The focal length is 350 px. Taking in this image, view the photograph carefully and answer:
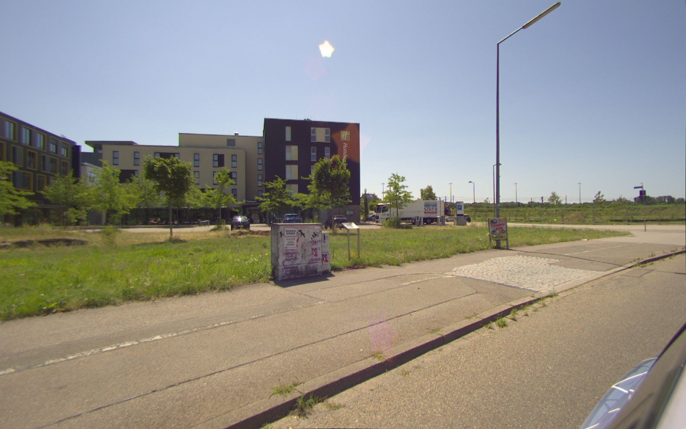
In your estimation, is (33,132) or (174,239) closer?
(174,239)

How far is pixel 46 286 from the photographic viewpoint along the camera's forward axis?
6075mm

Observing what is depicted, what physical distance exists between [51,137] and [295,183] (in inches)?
1758

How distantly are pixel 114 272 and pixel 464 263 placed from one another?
8.82 metres

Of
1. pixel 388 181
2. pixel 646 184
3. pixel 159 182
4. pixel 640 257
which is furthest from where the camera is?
pixel 388 181

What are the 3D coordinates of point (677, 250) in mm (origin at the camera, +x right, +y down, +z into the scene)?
(12855, 1444, 13462)

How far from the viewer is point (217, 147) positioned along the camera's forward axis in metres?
64.9

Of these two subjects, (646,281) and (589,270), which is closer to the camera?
(646,281)

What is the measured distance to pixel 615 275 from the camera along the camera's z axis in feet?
28.2

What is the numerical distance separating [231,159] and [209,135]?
22.2 ft

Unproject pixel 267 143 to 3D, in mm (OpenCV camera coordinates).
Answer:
(-11177, -10064, 55711)

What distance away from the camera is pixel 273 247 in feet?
24.2

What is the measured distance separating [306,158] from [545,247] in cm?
4576

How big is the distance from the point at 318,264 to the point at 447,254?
18.5 ft

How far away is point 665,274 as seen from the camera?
8667 millimetres

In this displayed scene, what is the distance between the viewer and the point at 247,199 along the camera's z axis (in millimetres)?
61182

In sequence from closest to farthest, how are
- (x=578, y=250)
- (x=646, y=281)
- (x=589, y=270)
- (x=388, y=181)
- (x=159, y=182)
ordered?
(x=646, y=281), (x=589, y=270), (x=578, y=250), (x=159, y=182), (x=388, y=181)

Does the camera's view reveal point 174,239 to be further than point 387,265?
Yes

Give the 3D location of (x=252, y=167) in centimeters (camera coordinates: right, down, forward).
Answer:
(-1642, -786, 6758)

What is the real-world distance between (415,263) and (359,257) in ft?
5.36

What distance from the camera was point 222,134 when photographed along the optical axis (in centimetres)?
6645

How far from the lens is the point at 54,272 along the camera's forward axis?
773cm

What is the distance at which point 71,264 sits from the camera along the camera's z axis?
955 cm
